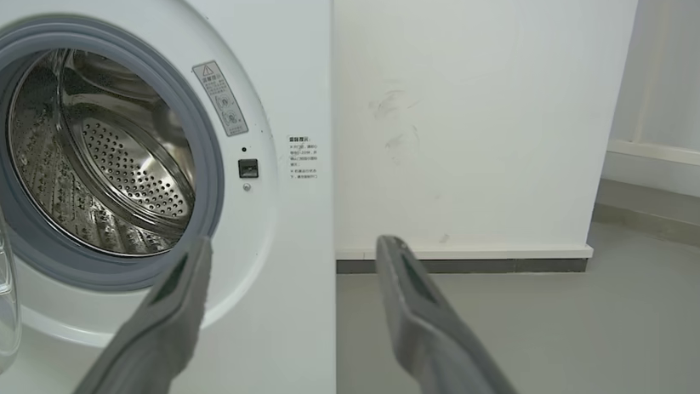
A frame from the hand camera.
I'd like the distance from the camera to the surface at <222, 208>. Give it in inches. 19.4 inches.
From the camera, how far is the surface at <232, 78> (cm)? 44.2 centimetres.
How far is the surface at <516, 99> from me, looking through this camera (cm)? 105.3 centimetres.
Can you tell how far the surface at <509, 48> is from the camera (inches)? 39.9 inches.
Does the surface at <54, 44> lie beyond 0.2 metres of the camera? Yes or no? Yes.
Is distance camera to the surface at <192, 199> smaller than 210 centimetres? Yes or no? Yes.
